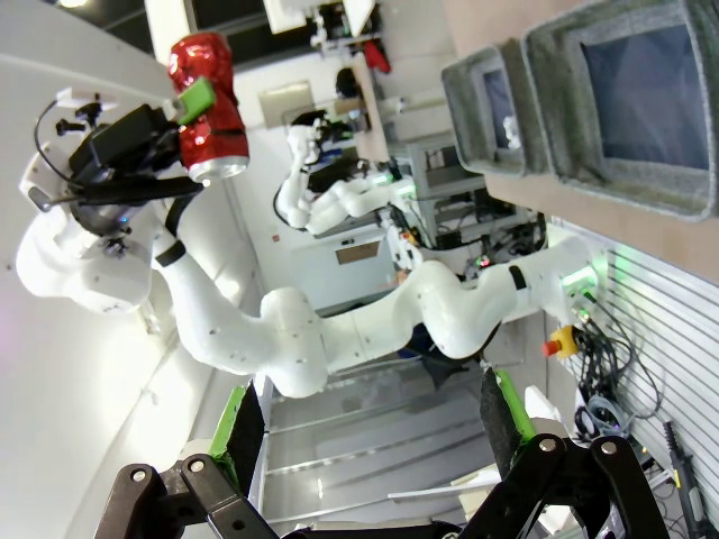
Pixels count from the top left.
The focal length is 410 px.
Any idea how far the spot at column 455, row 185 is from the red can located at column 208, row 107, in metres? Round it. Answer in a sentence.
My estimate is 2.05 m.
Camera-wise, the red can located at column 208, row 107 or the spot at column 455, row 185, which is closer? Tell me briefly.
The red can located at column 208, row 107, it seems.
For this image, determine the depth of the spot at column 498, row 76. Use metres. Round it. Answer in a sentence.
The depth is 0.69 m.
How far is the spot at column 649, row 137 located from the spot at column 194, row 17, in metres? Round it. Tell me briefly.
About 6.54 m.
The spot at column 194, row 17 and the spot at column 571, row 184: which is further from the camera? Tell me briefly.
Looks like the spot at column 194, row 17.
